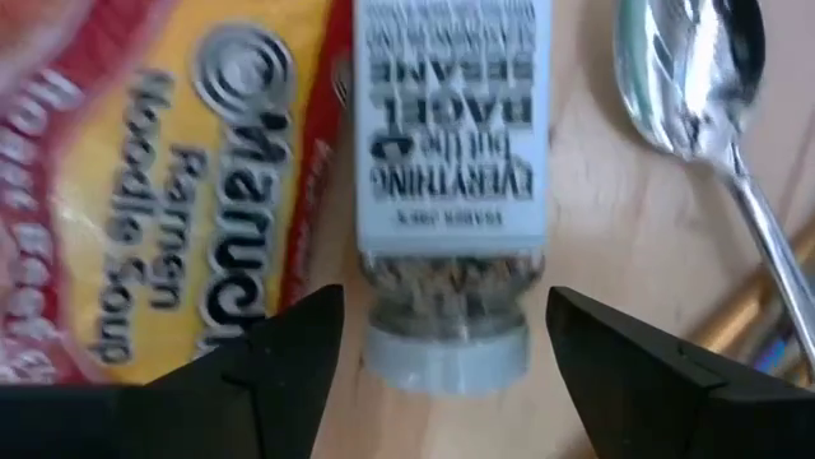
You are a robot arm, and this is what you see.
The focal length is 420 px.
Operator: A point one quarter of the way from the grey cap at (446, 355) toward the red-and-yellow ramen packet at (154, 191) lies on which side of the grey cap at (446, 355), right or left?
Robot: left
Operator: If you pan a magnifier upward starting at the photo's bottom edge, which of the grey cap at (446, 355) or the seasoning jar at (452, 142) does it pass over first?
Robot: the grey cap
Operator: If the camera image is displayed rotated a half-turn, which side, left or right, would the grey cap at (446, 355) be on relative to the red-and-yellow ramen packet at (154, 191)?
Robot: left
